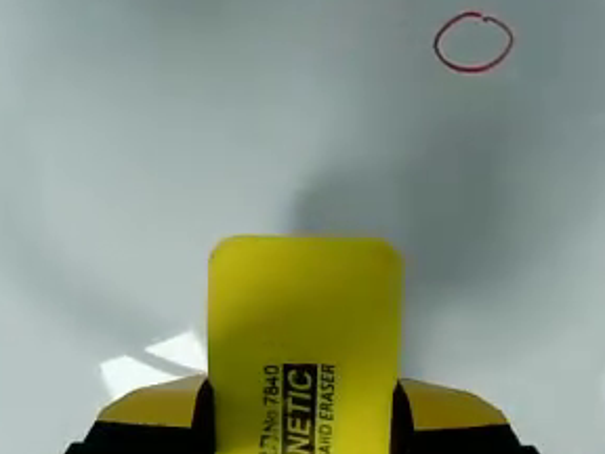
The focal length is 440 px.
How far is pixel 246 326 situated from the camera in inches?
3.97

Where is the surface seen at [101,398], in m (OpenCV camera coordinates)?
(-0.094, 0.083, 0.184)

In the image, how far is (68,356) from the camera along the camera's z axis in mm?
185

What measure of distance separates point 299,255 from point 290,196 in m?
0.088

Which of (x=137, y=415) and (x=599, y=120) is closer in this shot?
(x=137, y=415)

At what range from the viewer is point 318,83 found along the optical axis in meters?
0.192

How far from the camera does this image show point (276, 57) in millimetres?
192

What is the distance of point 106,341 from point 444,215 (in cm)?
16.4

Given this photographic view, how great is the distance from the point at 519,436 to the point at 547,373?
35 millimetres

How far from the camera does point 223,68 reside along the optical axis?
0.192 m

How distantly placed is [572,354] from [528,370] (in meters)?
0.027

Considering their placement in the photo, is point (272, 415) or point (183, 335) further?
point (183, 335)

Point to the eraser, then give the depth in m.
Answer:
(303,375), 0.099 m

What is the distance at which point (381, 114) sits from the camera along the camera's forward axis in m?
0.191

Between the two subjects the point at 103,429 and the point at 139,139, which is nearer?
the point at 103,429

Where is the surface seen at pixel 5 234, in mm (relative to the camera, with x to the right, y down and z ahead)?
(-149, 7, 187)

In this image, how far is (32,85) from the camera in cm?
19.1

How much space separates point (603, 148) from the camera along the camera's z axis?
7.55 inches
